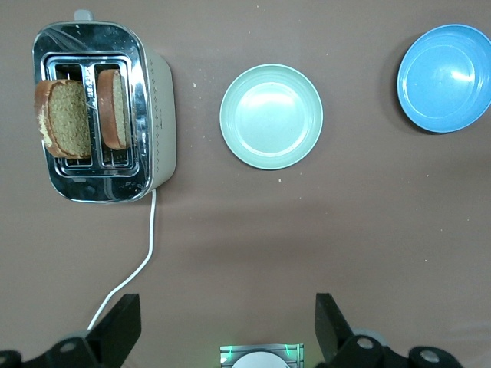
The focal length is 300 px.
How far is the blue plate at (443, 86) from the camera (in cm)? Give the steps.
Physical size ≈ 19.7 cm
Opposite edges: (444, 25), (444, 132)
Size in the image = 132 - 25 = 107 px
Depth = focal length × physical size / size in the image = 300 × 19.7 / 107 = 55.2 cm
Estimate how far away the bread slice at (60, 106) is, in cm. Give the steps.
Physical size ≈ 10.0 cm
Opposite edges: (57, 79), (66, 157)
Size in the image = √((66 - 57)² + (157 - 79)²) = 79 px
Depth = focal length × physical size / size in the image = 300 × 10.0 / 79 = 38.0 cm
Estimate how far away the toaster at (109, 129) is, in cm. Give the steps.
Physical size ≈ 24.4 cm
Opposite edges: (95, 21), (119, 202)
Size in the image = √((119 - 95)² + (202 - 21)²) = 183 px
Depth = focal length × physical size / size in the image = 300 × 24.4 / 183 = 40.0 cm
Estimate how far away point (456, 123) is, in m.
0.587
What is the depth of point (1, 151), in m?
0.591
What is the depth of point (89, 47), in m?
0.391
